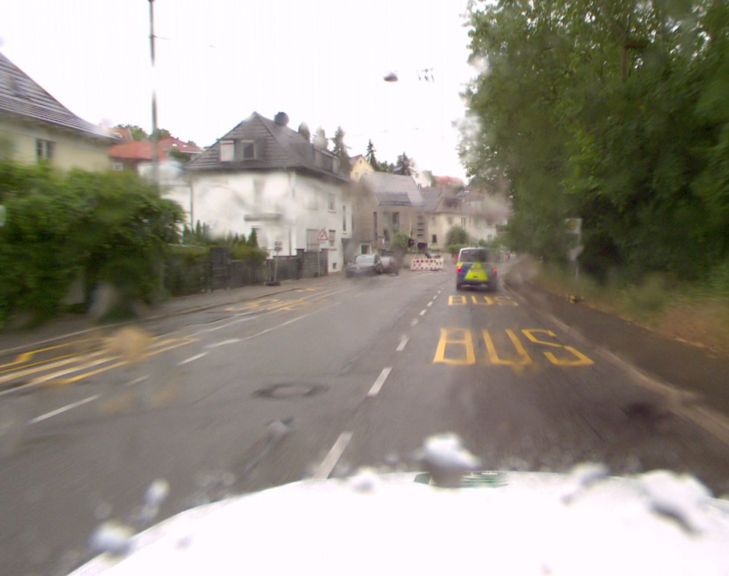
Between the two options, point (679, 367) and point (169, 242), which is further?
point (169, 242)

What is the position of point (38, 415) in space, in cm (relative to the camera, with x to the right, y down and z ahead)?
(-322, 126, 643)

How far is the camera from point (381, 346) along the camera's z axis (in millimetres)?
9824

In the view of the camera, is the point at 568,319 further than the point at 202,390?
Yes

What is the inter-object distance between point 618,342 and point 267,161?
112 ft

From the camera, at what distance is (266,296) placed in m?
23.7

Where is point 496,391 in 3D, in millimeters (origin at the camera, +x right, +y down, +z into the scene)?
(1562, 1179, 6476)

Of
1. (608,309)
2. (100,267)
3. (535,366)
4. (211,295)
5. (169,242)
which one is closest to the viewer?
(535,366)

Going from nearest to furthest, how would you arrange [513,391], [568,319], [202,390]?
[513,391]
[202,390]
[568,319]

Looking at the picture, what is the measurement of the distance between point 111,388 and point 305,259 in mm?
28878

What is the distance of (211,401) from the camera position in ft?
21.6

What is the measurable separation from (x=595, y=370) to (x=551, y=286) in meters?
15.9

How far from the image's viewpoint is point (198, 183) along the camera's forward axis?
41.5m

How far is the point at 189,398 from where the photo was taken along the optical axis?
22.5 ft

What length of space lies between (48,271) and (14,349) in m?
3.73

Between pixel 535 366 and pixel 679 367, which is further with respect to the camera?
pixel 535 366

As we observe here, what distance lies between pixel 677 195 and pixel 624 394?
8618mm

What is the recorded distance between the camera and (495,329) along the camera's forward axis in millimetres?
11664

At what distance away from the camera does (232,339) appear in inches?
443

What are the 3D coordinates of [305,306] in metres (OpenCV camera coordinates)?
(-1.73, 0.57, 18.84)

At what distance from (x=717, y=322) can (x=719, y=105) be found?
122 inches

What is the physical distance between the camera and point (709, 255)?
12.3 metres

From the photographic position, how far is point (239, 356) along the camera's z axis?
9499mm
